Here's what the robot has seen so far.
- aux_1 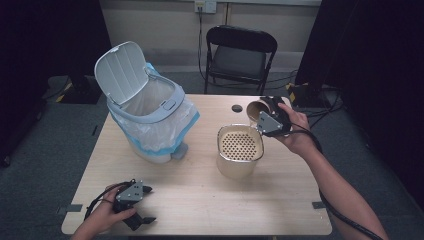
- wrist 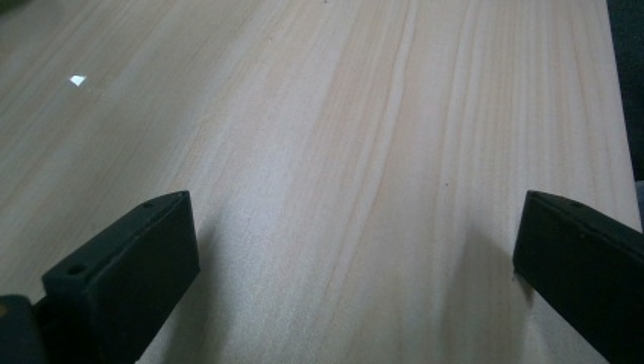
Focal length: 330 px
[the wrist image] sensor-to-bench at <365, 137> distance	11.9 centimetres
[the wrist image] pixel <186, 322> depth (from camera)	9.0 centimetres
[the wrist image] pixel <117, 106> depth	12.4 centimetres
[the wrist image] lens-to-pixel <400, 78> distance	13.2 centimetres
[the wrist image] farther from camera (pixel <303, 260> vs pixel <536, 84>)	pixel <536, 84>
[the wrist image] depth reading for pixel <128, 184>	10.9 centimetres
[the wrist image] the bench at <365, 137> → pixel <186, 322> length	8.1 centimetres
